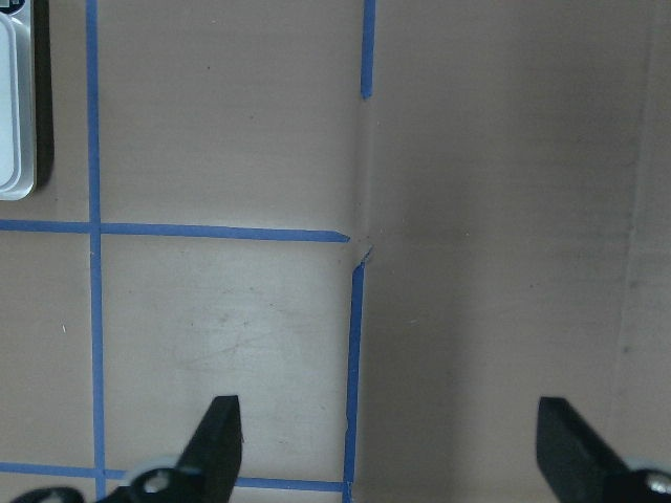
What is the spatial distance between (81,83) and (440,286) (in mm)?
353

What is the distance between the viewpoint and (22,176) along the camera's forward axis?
0.40 m

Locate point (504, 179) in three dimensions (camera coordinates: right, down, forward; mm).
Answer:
(137, -60, 419)

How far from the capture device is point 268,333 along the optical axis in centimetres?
44.2

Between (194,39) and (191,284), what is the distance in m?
0.21

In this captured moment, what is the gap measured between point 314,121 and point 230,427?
1.063 ft

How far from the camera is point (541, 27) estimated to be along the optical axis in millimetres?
401

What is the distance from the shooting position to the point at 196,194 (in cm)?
42.5

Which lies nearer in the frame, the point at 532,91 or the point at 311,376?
the point at 532,91

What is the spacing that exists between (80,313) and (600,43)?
1.656ft

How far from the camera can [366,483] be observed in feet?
1.51

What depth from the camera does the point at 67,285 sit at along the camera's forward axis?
17.24 inches

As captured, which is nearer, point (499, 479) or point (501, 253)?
point (501, 253)

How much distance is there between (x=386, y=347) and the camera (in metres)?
0.44

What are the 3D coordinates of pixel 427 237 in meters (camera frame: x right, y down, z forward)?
(0.072, -0.011, 0.427)

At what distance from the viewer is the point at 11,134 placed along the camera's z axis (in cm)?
38.9

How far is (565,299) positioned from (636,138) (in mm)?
148

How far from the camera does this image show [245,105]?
16.27 inches

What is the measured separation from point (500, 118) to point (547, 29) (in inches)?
3.14

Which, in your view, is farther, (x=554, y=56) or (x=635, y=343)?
(x=635, y=343)

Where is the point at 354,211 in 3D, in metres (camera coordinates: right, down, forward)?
(0.009, -0.034, 0.425)
